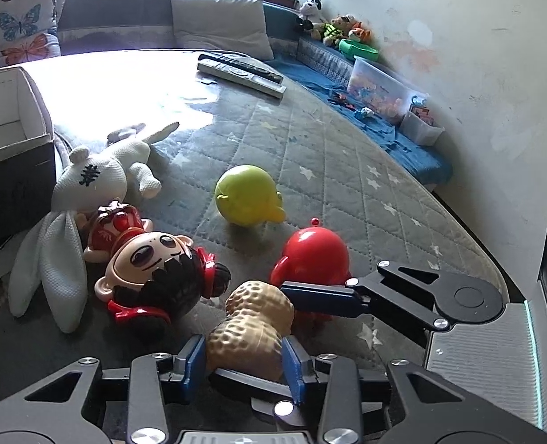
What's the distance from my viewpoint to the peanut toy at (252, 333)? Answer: 15 centimetres from the camera.
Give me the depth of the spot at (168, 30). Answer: I'd estimate 164 centimetres.
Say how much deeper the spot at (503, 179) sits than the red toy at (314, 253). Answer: 131 centimetres behind.
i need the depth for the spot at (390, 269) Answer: 19 centimetres.
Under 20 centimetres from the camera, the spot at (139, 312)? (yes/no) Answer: yes
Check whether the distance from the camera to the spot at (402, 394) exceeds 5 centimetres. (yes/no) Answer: yes
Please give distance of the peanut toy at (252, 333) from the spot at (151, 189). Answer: Close to 12 centimetres.
